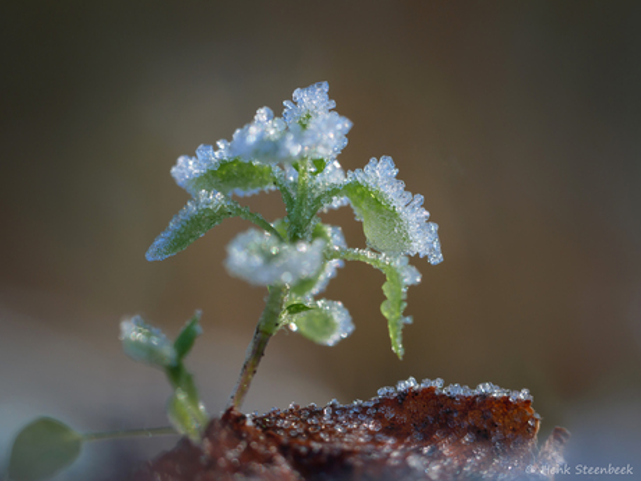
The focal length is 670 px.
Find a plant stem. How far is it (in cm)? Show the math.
Pixel: (259, 343)
Edges: (234, 406), (282, 286)
Apparent size = sqrt((282 - 234)^2 + (406 - 286)^2) = 129 px
True size ≈ 1.1 cm
Depth = focal length * true size / apparent size = 670 * 1.1 / 129 = 5.7 cm
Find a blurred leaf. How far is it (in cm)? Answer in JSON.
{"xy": [190, 225], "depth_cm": 5.9}
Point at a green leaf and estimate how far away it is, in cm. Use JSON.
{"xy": [390, 289], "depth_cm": 5.9}
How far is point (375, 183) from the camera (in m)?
0.06
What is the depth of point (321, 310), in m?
0.06
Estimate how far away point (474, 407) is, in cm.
5.6
